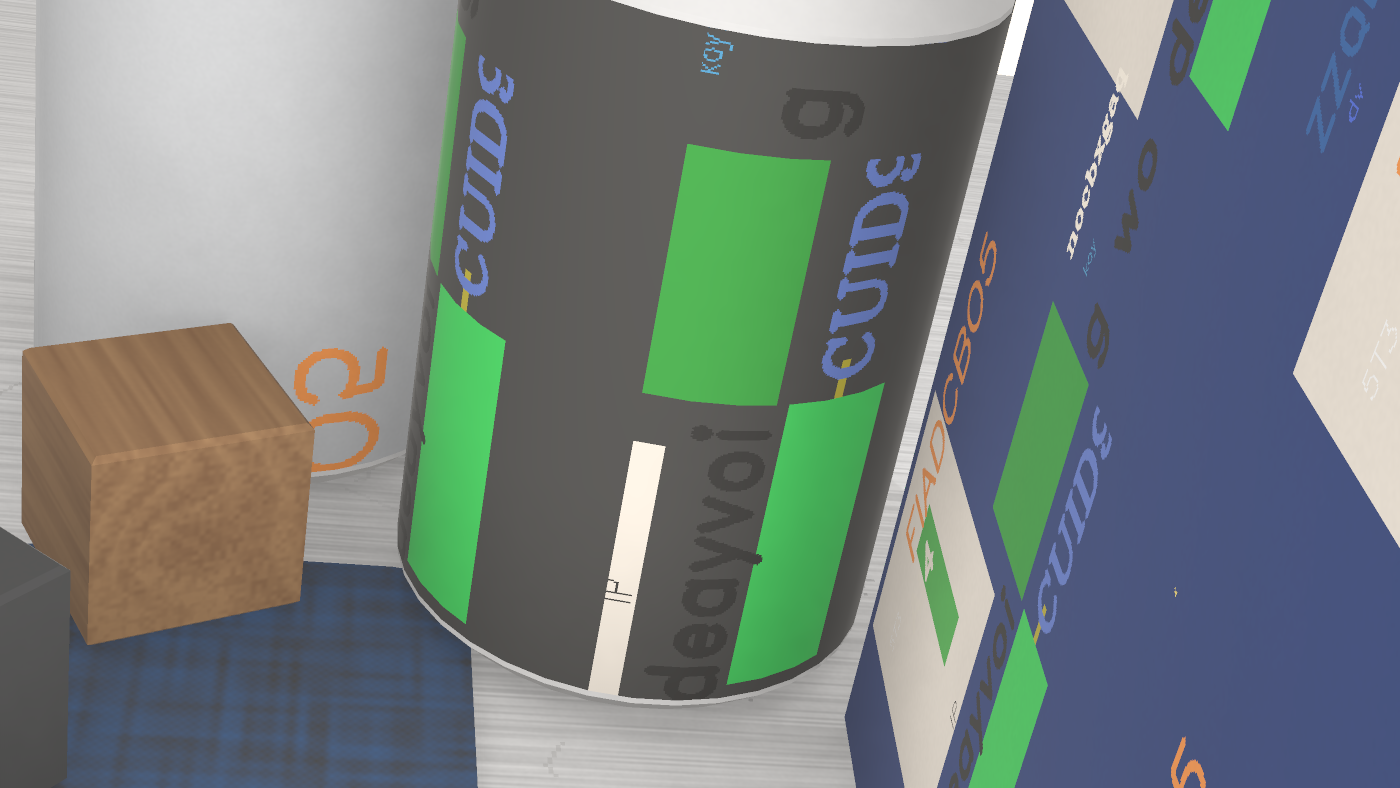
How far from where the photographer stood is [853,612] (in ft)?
1.00

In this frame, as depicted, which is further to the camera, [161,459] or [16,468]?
[16,468]

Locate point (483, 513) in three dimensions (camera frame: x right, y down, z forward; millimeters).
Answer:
(-30, 17, 278)

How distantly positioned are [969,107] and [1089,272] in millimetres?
56

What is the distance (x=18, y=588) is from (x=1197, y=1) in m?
0.15

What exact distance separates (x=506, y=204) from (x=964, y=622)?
3.13 inches

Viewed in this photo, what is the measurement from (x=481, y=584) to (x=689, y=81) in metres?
0.08

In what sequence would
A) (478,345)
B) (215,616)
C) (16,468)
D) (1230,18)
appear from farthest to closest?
(16,468) > (215,616) > (478,345) > (1230,18)

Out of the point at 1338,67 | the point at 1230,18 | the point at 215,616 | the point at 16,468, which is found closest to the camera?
the point at 1338,67

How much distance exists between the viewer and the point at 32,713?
24.5cm

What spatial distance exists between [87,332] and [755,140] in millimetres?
128

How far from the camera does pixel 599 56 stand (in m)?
0.24

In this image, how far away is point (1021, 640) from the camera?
214 mm

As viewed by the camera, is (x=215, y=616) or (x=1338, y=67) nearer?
(x=1338, y=67)

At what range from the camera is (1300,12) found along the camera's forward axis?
16.1 cm

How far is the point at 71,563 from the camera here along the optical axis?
28.0 cm

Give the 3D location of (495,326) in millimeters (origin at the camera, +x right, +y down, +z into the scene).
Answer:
(-27, -9, 265)

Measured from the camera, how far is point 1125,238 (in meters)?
0.20

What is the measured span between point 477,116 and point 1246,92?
11.7 cm

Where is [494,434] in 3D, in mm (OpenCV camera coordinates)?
(-28, 6, 271)

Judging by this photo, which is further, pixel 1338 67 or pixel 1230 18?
pixel 1230 18

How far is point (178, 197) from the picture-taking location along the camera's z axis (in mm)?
295

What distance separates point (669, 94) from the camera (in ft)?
0.78
